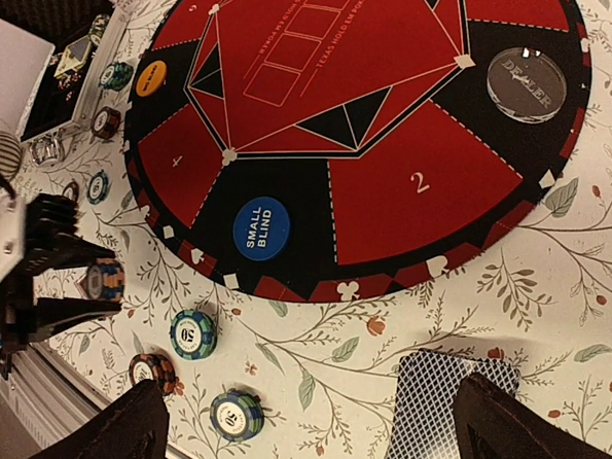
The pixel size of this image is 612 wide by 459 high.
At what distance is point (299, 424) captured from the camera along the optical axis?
0.22m

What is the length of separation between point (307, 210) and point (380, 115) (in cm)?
8.8

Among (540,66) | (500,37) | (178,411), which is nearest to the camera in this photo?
(540,66)

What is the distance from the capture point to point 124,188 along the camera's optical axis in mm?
340

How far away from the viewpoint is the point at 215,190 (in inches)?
11.28

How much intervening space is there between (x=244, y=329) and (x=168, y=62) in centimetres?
30.9

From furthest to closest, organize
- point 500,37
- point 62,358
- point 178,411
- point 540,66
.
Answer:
1. point 62,358
2. point 178,411
3. point 500,37
4. point 540,66

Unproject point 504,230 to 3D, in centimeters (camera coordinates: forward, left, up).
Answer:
(19.6, -12.4, -0.1)

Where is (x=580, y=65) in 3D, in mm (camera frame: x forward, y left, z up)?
(187, -207, 122)

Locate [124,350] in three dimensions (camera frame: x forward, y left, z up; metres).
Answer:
(0.300, 0.178, -0.120)

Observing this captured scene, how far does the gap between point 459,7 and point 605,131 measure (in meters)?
0.15

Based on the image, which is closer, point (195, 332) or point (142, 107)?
point (195, 332)

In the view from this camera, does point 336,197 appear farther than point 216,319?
No

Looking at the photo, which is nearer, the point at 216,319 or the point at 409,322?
the point at 409,322

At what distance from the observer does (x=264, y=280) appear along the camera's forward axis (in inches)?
9.94

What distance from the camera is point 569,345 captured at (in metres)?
0.17

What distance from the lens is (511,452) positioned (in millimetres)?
64

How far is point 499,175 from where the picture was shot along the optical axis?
0.665 feet

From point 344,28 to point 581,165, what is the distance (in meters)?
0.22

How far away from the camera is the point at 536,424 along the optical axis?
60mm

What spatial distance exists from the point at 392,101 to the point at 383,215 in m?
0.09

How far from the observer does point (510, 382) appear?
16.0 cm

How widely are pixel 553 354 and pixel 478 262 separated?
0.08m
